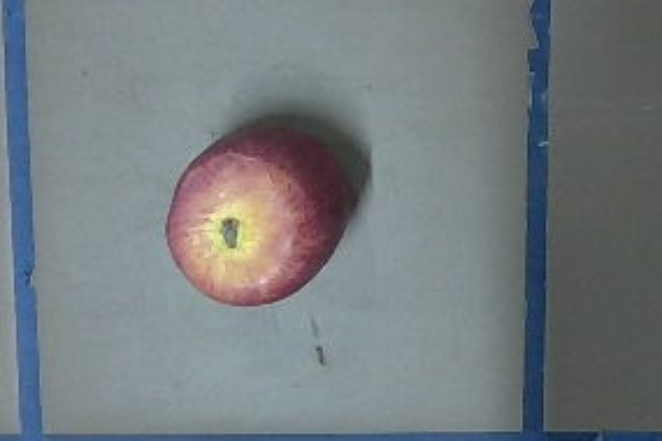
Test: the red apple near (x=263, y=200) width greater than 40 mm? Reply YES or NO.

YES

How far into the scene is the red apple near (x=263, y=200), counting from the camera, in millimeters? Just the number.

443

